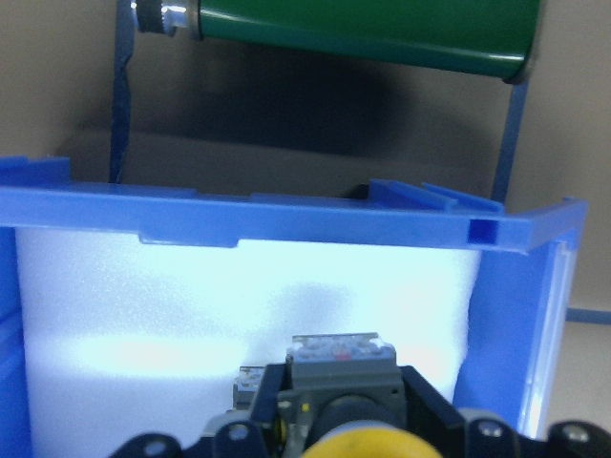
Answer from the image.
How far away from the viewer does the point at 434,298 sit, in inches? It's roughly 10.5in from the lens.
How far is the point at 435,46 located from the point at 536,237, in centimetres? Approximately 9.9cm.
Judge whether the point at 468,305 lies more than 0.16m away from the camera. Yes
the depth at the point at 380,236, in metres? That's 0.143m.
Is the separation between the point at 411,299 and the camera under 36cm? Yes
